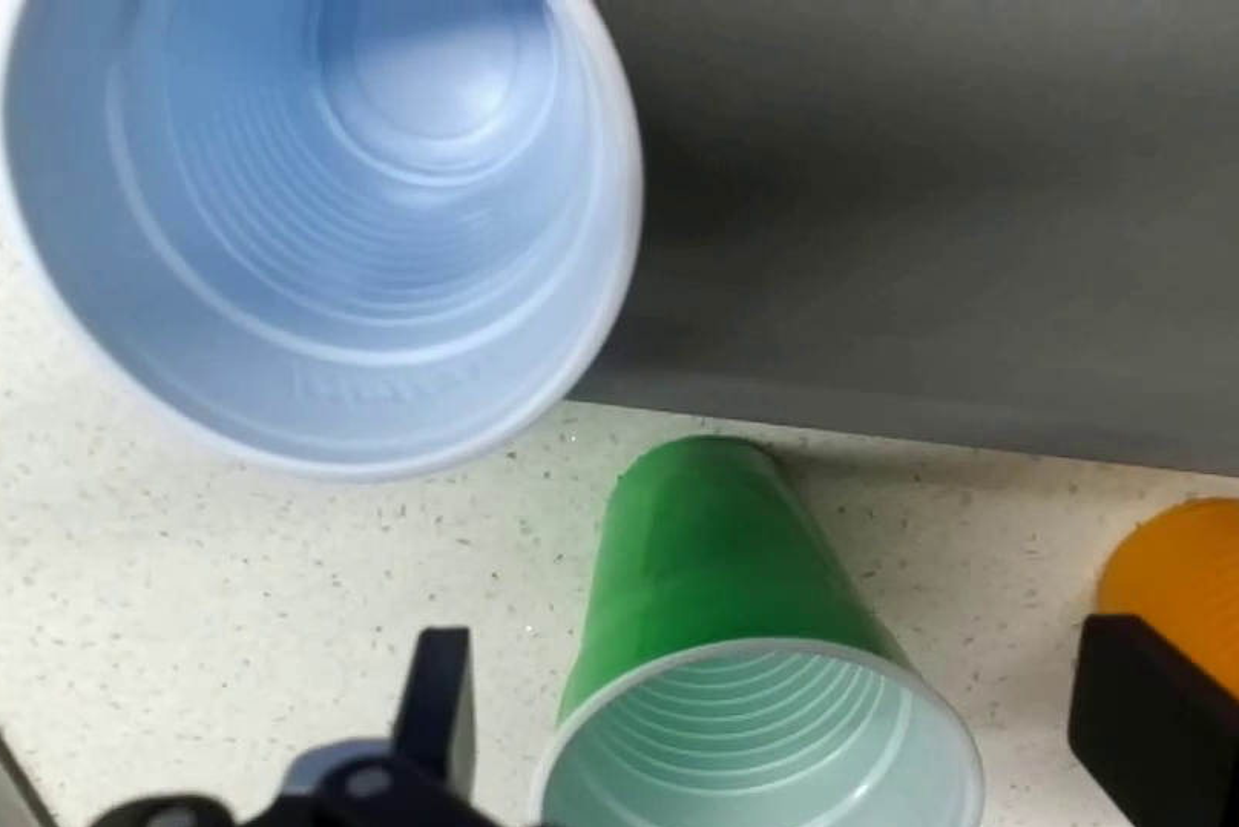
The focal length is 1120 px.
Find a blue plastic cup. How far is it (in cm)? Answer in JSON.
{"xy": [325, 178], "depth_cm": 24.5}
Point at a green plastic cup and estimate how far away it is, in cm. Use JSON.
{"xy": [761, 769], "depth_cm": 28.6}
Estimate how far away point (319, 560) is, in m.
0.339
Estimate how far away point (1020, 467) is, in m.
0.319
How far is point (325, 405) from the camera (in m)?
0.195
